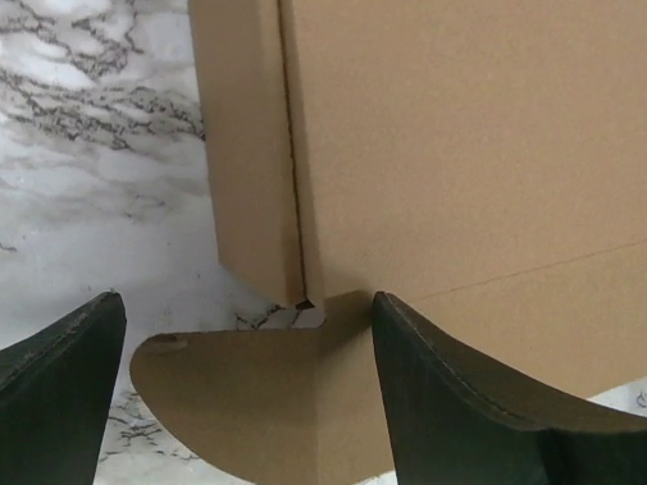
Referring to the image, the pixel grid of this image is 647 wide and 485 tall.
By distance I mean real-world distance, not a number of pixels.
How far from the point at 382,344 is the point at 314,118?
0.193 feet

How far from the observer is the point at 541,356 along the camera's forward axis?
196mm

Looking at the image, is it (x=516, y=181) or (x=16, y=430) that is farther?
(x=516, y=181)

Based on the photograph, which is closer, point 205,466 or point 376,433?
point 376,433

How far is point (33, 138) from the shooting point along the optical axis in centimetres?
16.9

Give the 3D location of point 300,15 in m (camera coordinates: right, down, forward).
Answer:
(-0.006, -0.056, 0.136)

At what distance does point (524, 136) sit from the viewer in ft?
0.575

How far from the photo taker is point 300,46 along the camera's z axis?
0.137m

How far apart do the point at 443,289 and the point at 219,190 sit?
8.1cm

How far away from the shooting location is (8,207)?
0.556ft

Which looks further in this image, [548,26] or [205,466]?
[205,466]

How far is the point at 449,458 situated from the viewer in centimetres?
8.9

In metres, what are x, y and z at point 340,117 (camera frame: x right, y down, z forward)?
(0.004, -0.033, 0.146)

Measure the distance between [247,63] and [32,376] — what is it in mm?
99

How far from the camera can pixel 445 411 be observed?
0.090 metres

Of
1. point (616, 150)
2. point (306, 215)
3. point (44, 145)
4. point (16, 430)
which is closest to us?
point (16, 430)

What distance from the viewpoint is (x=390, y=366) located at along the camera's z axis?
5.01 inches

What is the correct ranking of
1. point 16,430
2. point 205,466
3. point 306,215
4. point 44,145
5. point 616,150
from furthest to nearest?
1. point 205,466
2. point 616,150
3. point 44,145
4. point 306,215
5. point 16,430

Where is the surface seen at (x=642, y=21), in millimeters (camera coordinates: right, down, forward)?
(106, -74, 194)

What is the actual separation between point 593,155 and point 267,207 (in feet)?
0.369

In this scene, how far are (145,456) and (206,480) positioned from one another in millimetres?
29

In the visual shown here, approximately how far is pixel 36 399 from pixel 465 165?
5.04 inches

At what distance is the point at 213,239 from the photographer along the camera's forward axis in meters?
0.205
